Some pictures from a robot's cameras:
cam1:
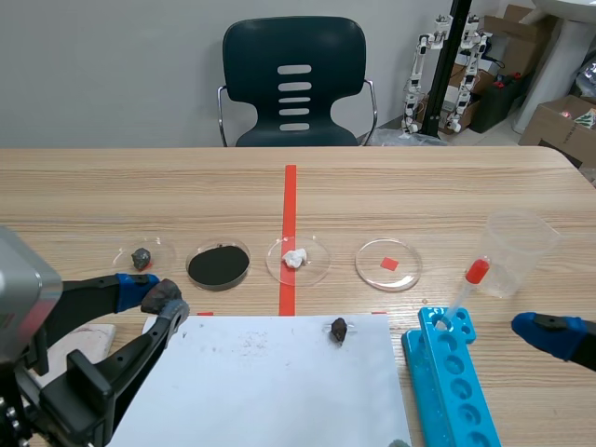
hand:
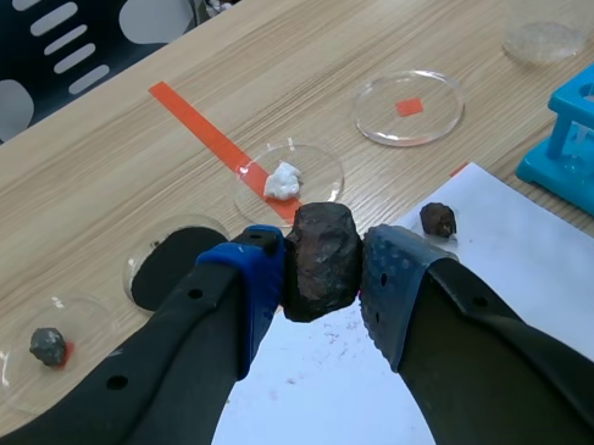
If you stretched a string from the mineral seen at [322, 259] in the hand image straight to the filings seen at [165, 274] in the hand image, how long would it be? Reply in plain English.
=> Straight line: 265 mm.
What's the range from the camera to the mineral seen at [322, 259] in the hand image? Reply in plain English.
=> That's 121 mm.
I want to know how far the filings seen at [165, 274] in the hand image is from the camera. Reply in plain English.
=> I'd say 361 mm.
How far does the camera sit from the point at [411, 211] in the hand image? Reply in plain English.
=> It's roughly 358 mm from the lens.
